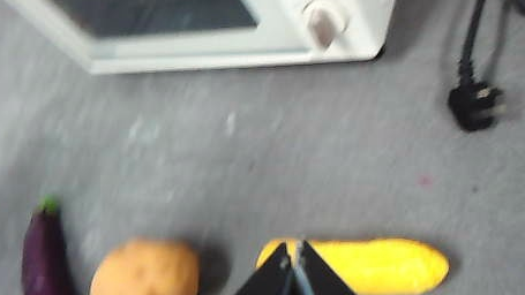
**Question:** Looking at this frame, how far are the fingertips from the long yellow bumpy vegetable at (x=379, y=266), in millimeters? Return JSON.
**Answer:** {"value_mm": 216}

